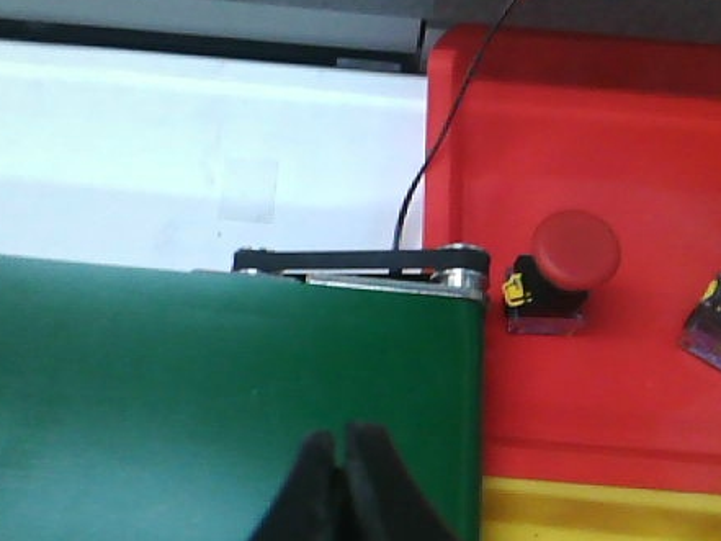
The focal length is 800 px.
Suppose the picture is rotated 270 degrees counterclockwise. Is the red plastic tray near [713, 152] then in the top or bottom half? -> bottom
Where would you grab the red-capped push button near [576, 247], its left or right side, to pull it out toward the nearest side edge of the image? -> right
